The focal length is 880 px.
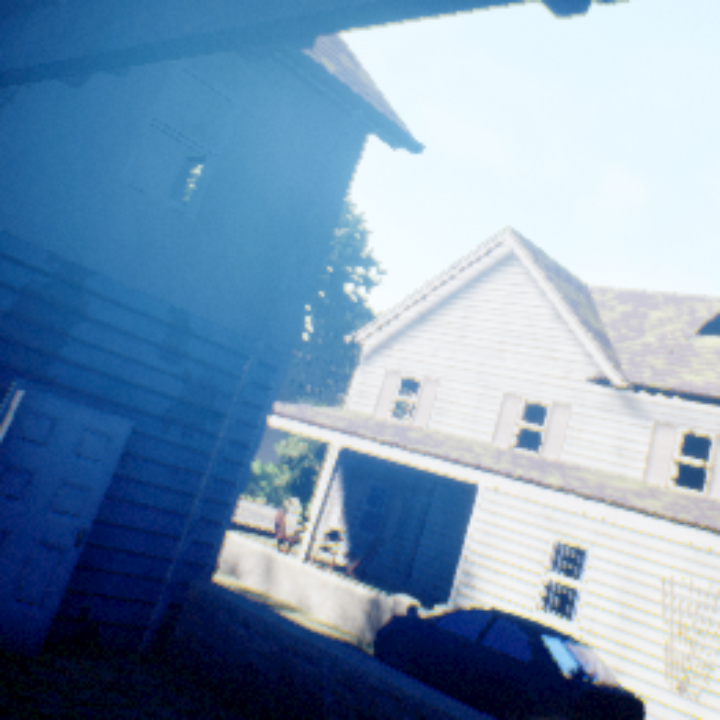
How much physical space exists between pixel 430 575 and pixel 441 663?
466 inches

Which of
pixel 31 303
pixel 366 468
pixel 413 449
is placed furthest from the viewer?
pixel 366 468

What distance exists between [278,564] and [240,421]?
38.4 feet

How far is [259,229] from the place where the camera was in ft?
36.1

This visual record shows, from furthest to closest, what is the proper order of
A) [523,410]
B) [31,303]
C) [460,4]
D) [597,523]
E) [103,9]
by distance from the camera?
1. [523,410]
2. [597,523]
3. [31,303]
4. [103,9]
5. [460,4]

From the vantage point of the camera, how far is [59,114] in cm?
900

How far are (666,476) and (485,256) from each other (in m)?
9.67

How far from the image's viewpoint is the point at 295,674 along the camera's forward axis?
973cm

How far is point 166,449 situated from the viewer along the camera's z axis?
10.6 meters

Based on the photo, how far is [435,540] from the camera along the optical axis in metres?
27.7

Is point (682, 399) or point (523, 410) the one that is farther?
point (523, 410)

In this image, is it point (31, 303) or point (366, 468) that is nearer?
point (31, 303)

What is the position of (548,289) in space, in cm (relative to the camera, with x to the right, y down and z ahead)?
(584, -222, 2692)

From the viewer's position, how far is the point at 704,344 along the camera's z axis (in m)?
25.7

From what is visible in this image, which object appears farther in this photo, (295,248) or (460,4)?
(295,248)

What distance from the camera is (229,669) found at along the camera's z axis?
10.3 metres

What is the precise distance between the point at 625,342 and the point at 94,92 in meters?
21.0

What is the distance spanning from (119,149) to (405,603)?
502 inches

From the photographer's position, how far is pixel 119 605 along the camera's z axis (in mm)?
10552

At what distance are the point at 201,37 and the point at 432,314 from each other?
29069 millimetres

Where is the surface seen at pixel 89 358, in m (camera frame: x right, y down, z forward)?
(-2.79, -0.11, 9.76)

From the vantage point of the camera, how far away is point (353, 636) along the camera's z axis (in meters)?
19.9

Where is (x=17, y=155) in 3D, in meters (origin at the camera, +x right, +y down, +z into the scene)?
(-3.36, -2.06, 8.82)
